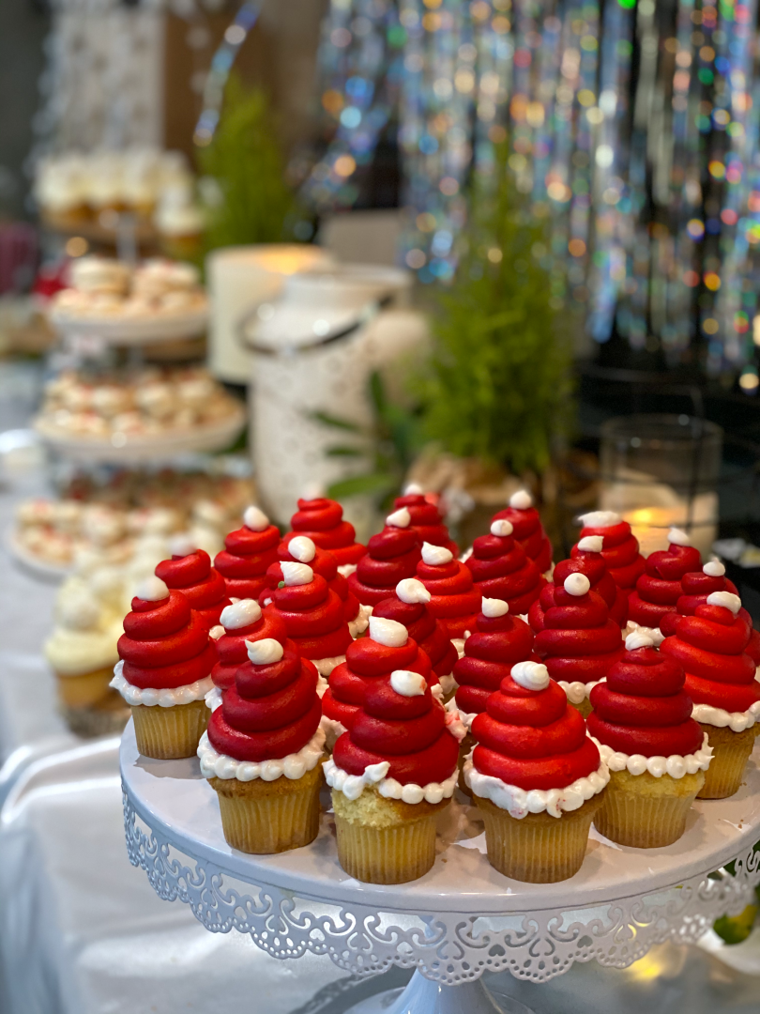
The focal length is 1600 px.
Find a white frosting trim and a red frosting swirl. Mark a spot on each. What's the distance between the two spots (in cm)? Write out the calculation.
White frosting trim: pixel (534, 796), depth ≈ 79.7 cm
Red frosting swirl: pixel (532, 738), depth ≈ 80.8 cm
Offset across the image ≈ 2.7 cm
Depth offset = 80.8 - 79.7 = 1.1 cm
Total distance = √(offset across the image² + depth offset²) = √(2.7² + 1.1²) = 2.9 cm
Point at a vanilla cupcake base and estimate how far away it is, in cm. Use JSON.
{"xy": [385, 837], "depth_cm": 80.5}
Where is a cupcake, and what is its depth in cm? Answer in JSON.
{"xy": [535, 777], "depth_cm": 80.3}
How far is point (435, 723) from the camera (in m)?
0.825
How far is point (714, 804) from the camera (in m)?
0.887
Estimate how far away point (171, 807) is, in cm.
87.6
